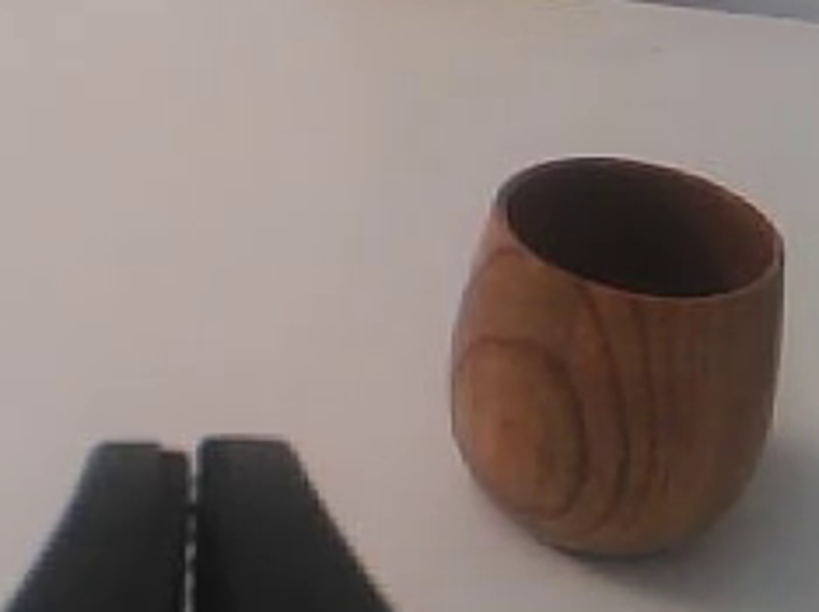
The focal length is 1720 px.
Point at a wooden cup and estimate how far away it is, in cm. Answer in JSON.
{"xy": [614, 361], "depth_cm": 30.8}
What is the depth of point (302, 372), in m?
0.392
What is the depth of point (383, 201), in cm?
46.7
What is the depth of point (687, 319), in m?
0.303
